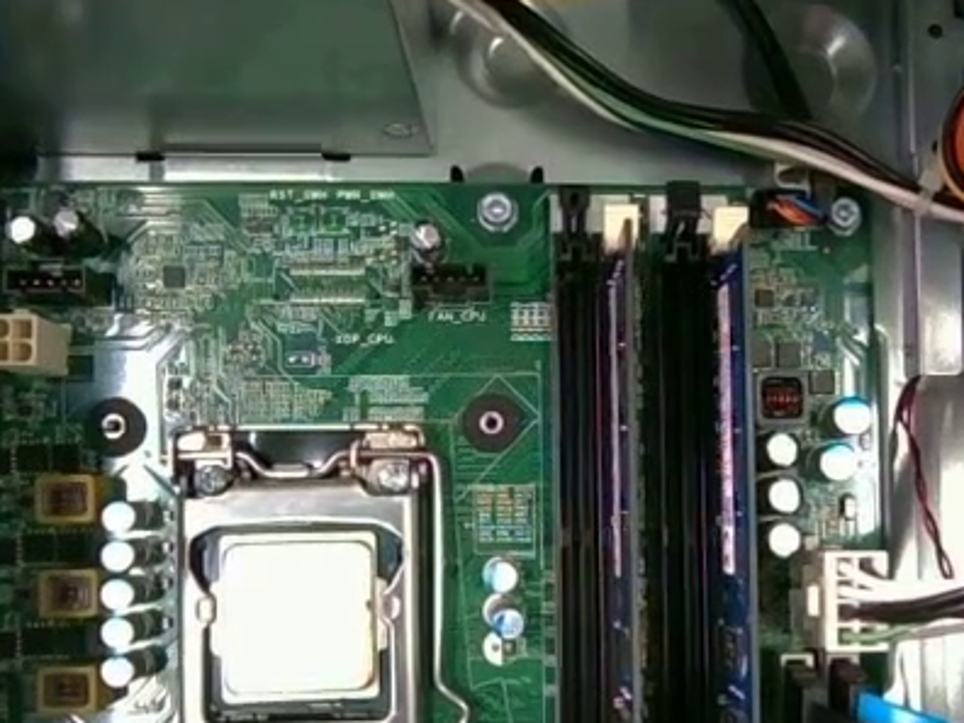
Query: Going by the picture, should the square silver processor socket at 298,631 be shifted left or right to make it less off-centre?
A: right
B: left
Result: A
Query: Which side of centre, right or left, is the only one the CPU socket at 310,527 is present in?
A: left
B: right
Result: A
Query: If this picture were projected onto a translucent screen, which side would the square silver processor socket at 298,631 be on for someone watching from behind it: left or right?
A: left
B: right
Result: B
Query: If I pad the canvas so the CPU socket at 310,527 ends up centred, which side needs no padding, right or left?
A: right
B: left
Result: A
